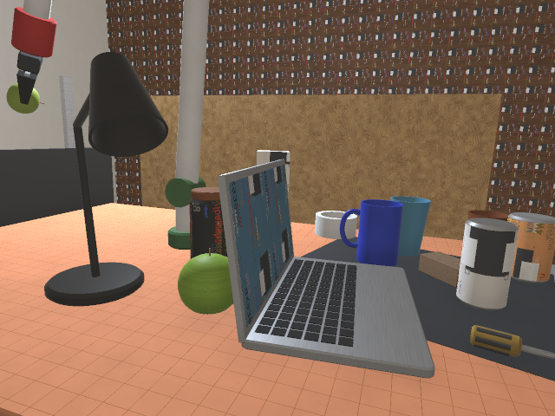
(1) Is pixel (358, 308) or is the jar at pixel (206, 223) the farther one from the camera?
Solution: the jar at pixel (206, 223)
(2) Where along the depth axis is the screwdriver at pixel (502, 342), counting from the camera? Measure in millimetres.
Solution: around 406mm
(3) What's the camera depth reading for the can at pixel (486, 263)? Measure in millimetres.
Solution: around 507mm
(4) What's the as-the-crow-flies distance from the box at pixel (440, 267) to the screwdriver at pixel (502, 342)? Measure in millimetres.
Solution: around 225mm
(5) What's the distance from my viewpoint to pixel (184, 369)? Measure in millimetres.
Solution: around 371mm
(6) What's the z-distance of the box at pixel (440, 267) from the camera? Measure in millimetres.
Solution: around 624mm
(7) How long would a straight line from the jar at pixel (206, 223) to the can at pixel (486, 263) be? Measure in millimetres.
Solution: around 435mm
